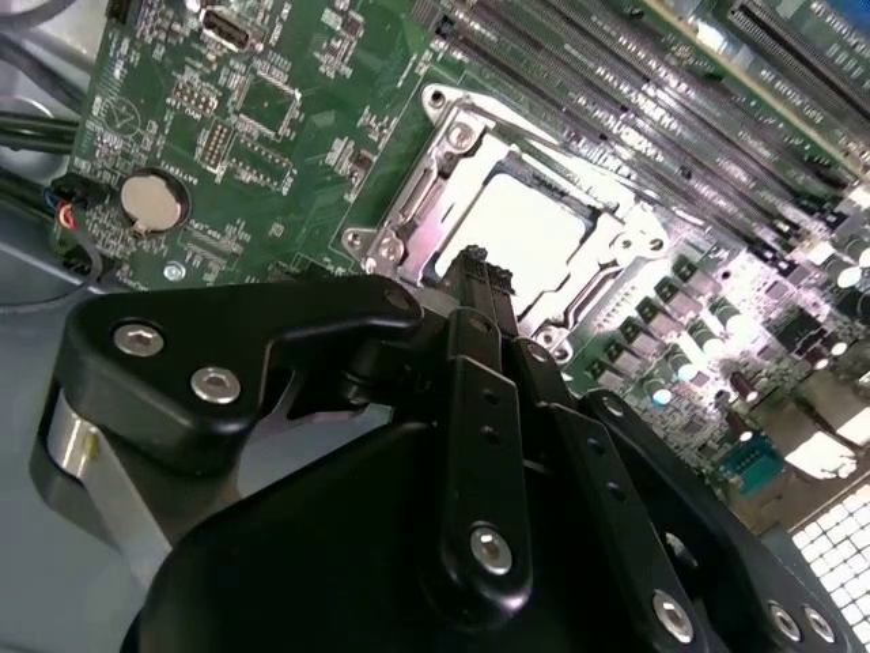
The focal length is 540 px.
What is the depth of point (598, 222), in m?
0.184
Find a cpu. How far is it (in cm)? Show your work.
Position in the image: (510, 226)
Opposite edges: (464, 219), (565, 275)
Span in pixels = sqrt((565 - 464)^2 + (275 - 219)^2) = 115 px
Physical span: about 4.2 cm
Distance from the camera = focal length * physical span / span in pixels = 540 * 4.2 / 115 = 19.7 cm
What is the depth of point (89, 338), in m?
0.069
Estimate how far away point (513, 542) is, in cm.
6.5
